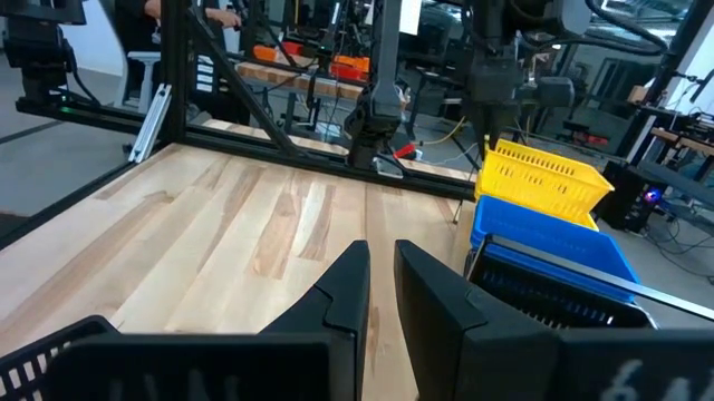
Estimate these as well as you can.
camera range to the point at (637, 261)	252.2 cm
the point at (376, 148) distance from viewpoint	68.9 cm
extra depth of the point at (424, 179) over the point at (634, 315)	43.3 cm
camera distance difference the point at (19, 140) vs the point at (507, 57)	171.9 cm
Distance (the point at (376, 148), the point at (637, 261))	271.8 cm
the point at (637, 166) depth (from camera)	317.2 cm
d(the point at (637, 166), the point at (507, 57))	359.4 cm
